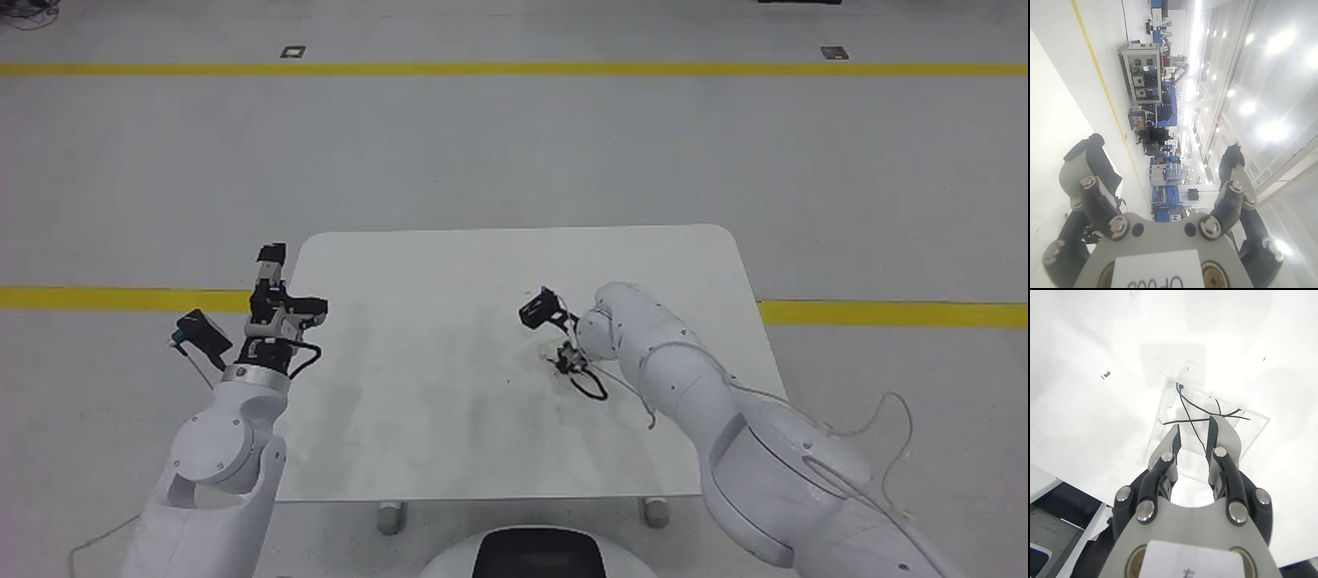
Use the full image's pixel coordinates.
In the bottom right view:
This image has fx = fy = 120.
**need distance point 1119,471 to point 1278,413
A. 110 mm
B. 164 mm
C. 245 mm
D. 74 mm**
C.

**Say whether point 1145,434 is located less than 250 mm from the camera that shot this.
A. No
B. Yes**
B.

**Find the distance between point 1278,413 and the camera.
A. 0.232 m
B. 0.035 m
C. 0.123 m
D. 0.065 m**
C.

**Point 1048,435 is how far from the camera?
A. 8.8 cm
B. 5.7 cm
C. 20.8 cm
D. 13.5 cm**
C.

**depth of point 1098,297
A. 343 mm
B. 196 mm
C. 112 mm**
C.

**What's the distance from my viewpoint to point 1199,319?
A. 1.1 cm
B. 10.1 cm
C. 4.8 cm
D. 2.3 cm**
B.

